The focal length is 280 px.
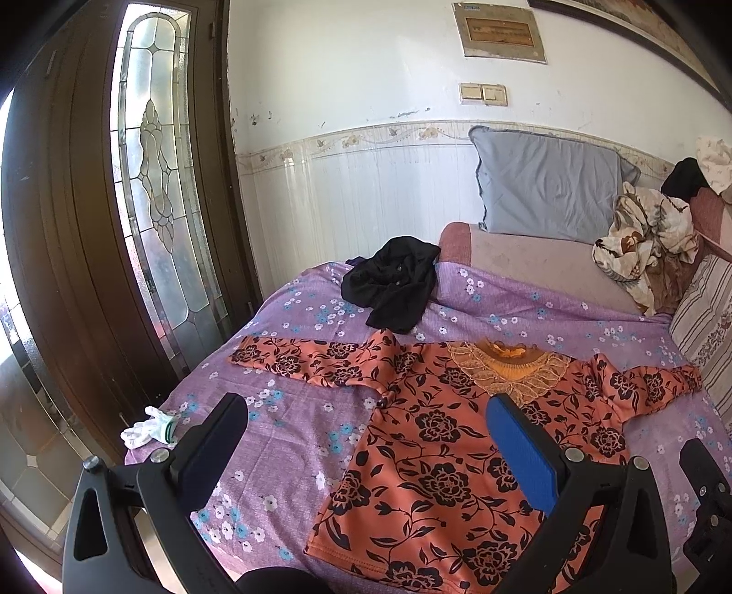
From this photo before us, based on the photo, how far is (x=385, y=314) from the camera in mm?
656

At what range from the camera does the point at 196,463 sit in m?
0.064

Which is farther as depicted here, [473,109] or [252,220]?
[252,220]

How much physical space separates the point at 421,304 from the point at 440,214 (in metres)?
0.467

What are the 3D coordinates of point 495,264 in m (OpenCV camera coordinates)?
(0.387, -0.147, 0.769)

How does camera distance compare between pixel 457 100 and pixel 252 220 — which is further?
pixel 252 220

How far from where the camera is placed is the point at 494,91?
0.708 metres

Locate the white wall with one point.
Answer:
[366,60]

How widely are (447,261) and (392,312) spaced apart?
0.927ft

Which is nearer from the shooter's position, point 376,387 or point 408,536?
point 408,536

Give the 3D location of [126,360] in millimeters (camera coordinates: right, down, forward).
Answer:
(-747, 148, 641)

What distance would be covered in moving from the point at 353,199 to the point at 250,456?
0.985 meters

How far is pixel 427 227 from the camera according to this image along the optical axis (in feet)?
3.305

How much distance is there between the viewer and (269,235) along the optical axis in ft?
4.041

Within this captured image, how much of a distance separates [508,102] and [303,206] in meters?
0.949

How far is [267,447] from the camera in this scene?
358mm

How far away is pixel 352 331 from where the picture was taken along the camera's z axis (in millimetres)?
617

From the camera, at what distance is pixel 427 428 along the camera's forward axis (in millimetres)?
385

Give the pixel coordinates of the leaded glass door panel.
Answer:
(156, 192)
